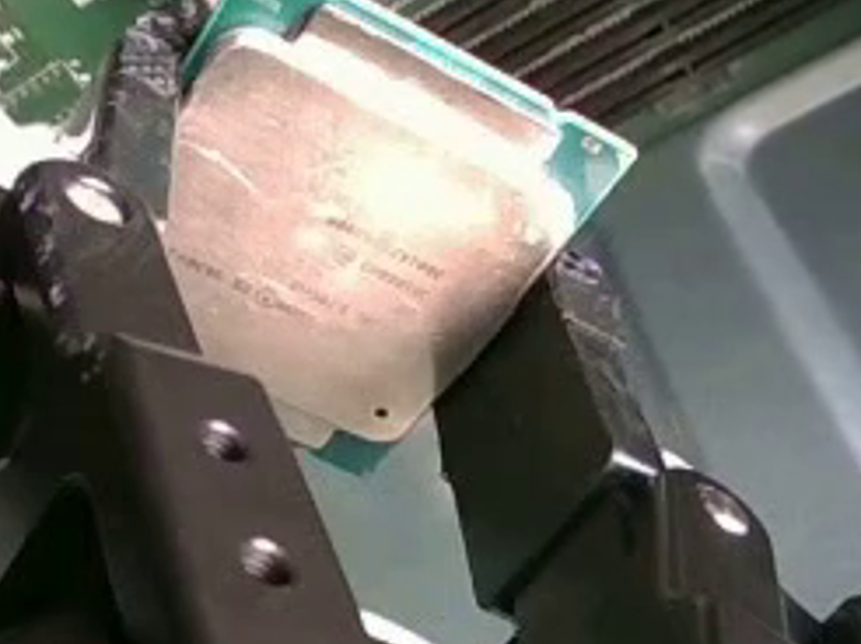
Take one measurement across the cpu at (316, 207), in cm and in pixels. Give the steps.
True span ≈ 4.0 cm
Endpoints: (175, 128), (505, 313)
Apparent span = √((505 - 175)² + (313 - 128)²) = 378 px
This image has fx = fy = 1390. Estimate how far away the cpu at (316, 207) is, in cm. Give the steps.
Distance from the camera = focal length · true span / apparent span = 1390 · 4.0 / 378 = 14.7 cm
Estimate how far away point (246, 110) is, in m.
0.142
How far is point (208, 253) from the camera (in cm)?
14.5
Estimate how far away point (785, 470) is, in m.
0.194
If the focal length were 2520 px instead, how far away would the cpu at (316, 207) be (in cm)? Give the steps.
Distance from the camera = focal length · true span / apparent span = 2520 · 4.0 / 378 = 26.7 cm
